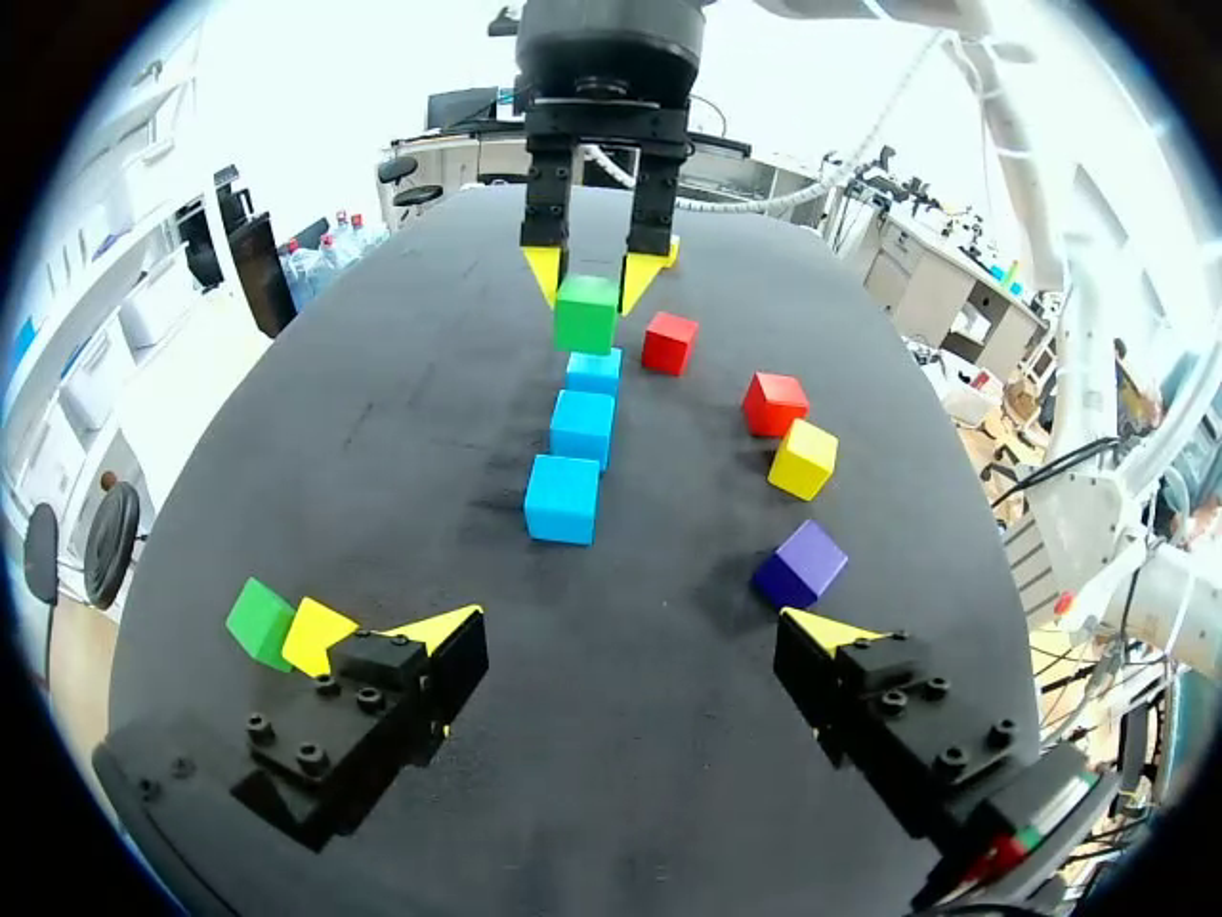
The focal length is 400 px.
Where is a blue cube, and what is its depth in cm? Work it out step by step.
Location: (562, 491)
Edge pixels: (556, 542), (566, 456)
Size in pixels = sqrt((566 - 556)**2 + (542 - 456)**2) = 87 px
Physical size ~ 4.0 cm
Depth = focal length * physical size / size in pixels = 400 * 4.0 / 87 = 18.4 cm
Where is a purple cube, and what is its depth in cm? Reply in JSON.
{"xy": [799, 572], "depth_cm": 16.2}
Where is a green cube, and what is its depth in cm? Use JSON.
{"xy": [587, 300], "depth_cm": 17.8}
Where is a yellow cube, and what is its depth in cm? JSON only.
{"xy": [804, 463], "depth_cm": 20.7}
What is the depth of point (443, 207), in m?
0.512
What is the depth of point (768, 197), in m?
2.148
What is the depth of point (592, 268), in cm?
37.8
